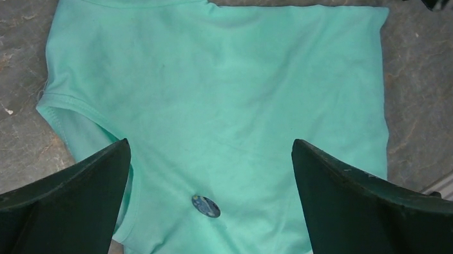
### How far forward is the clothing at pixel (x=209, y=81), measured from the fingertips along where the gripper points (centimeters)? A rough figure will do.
approx. 20 cm

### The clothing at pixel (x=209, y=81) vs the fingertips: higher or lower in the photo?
higher

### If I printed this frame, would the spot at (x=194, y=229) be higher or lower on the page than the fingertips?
lower

